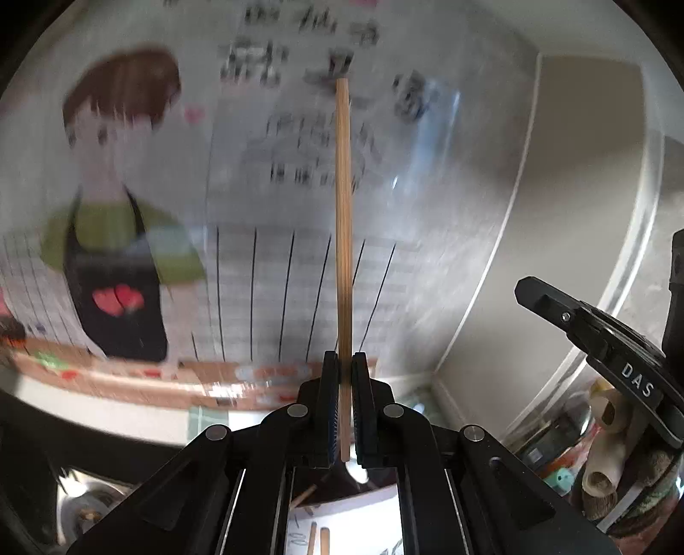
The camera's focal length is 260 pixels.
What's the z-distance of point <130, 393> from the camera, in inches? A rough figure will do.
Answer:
12in
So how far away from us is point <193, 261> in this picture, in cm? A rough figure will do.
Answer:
25cm
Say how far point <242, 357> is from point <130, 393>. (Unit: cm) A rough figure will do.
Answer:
23cm
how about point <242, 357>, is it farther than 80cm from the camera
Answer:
no
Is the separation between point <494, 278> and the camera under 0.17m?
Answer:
no
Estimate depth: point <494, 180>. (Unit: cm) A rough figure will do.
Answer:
30cm
